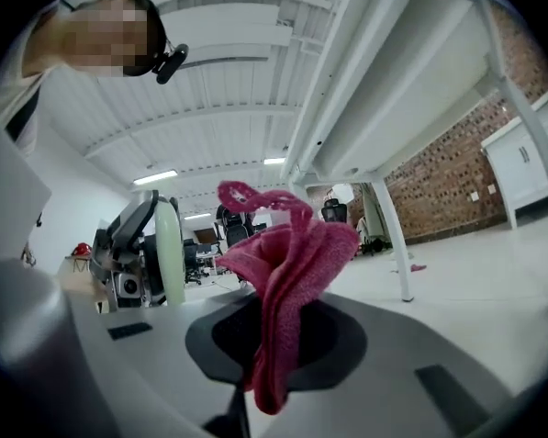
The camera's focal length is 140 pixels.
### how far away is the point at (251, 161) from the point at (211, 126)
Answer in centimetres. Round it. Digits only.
153

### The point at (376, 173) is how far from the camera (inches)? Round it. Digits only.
25

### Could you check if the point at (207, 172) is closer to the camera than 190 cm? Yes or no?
No

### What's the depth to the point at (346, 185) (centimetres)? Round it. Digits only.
247

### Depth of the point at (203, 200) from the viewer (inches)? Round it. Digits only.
206

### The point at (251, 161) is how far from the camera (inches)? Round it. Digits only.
145

